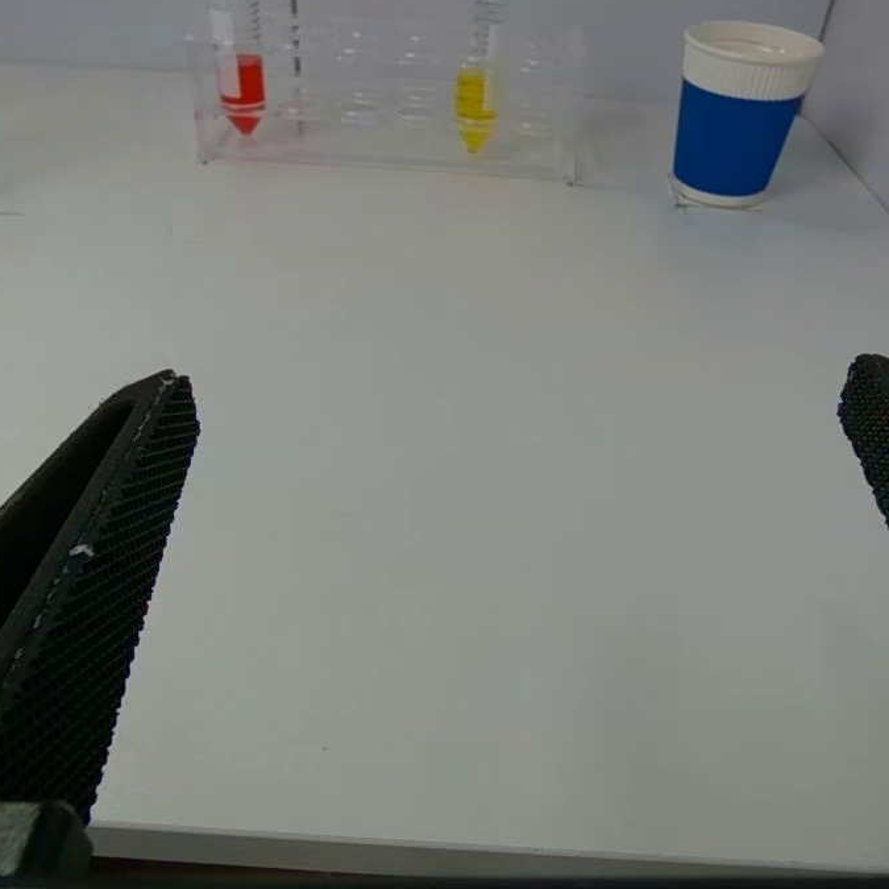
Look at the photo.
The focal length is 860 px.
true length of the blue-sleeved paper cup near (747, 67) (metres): 0.109
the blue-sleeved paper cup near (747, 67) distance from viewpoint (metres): 0.459
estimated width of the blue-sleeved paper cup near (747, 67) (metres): 0.062
